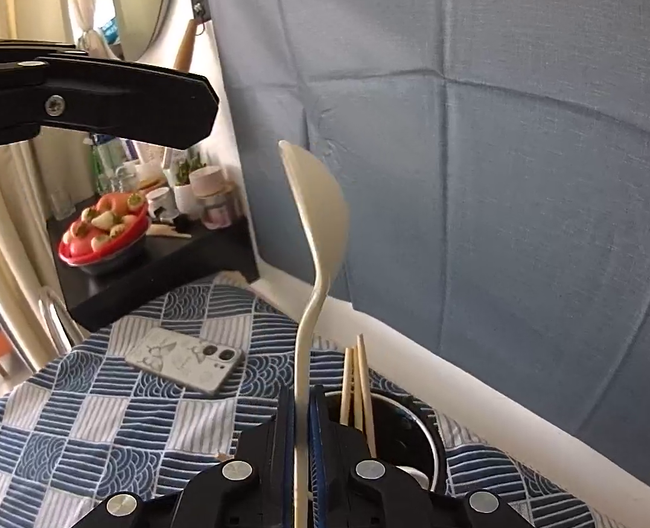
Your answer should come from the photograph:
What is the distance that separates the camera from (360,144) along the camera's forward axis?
0.381 meters

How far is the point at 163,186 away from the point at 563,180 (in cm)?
73.4

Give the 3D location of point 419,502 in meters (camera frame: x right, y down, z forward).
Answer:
(0.022, 0.050, 0.067)

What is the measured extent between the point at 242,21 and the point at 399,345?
0.483 m

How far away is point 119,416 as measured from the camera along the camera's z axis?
37.9 centimetres

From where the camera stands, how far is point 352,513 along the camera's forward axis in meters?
0.068

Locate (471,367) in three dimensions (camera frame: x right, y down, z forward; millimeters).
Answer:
(170, 114, 393)

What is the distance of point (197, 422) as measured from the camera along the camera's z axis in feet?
1.214

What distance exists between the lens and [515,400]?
356mm

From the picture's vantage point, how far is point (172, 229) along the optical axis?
2.133 ft

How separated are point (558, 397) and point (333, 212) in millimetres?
336

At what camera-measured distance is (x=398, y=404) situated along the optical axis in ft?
0.668

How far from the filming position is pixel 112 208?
0.550 m

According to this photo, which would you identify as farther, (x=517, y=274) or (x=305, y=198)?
(x=517, y=274)

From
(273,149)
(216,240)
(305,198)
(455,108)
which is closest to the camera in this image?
(305,198)

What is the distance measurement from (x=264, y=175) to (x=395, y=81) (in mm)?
291

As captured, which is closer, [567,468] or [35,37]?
[567,468]

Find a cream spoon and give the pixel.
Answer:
[315,241]
